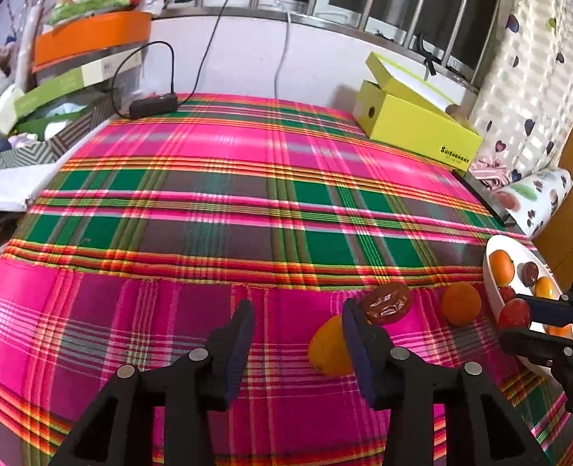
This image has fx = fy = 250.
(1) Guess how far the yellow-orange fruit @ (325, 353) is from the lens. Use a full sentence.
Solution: The distance from the camera to the yellow-orange fruit @ (325, 353) is 11.5cm.
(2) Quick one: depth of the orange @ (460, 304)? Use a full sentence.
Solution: Relative to the camera, the orange @ (460, 304) sits at a depth of 15.0cm.
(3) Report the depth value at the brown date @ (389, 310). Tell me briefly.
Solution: The brown date @ (389, 310) is at a depth of 14.5cm.
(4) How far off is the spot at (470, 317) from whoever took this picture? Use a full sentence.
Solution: The z-distance from the camera to the spot at (470, 317) is 14.9cm.
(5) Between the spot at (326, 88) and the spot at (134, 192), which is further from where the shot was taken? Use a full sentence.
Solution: Between the spot at (134, 192) and the spot at (326, 88), the more distant from the lens is the spot at (326, 88).
